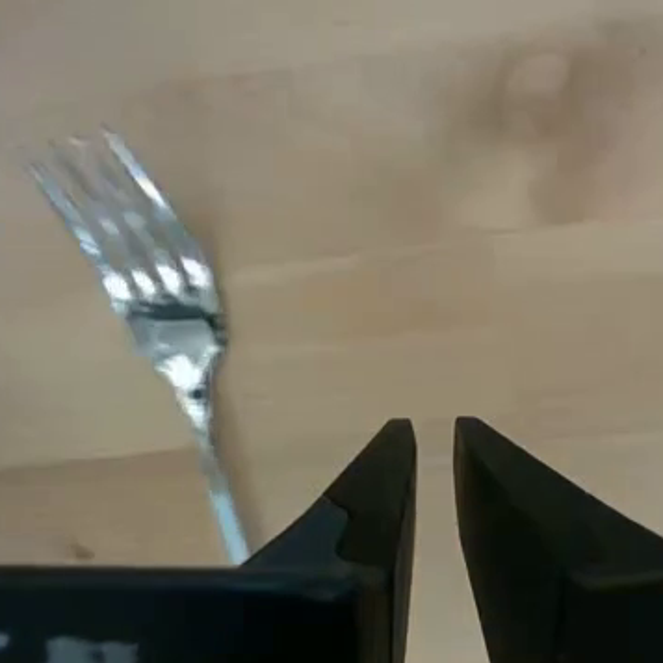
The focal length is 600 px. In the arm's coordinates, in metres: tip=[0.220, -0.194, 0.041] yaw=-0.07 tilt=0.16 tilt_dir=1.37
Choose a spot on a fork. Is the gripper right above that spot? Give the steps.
Fork: pixel (142, 249)
Going straight down, the gripper lands at: (399, 365)
Error right in the image ≈ -0.072 m
Error up in the image ≈ 0.033 m
Image right, in the arm's axes = (cos(yaw), sin(yaw)) = (cos(-0.07), sin(-0.07)) = (0.998, -0.070)
Image up, in the arm's axes = (-sin(yaw), cos(yaw)) = (0.070, 0.998)
Move = error right × image right + error up × image up = -0.072 × (0.998, -0.070) + 0.033 × (0.070, 0.998) = (-0.070, 0.038) m
New position = tip + move = (0.220, -0.194) + (-0.070, 0.038) = (0.150, -0.156) m
Distance to move = √((-0.070)² + 0.038²) = 0.080 m
Lined up (within 0.02 m)? 0.080 ≥ 0.02, so no
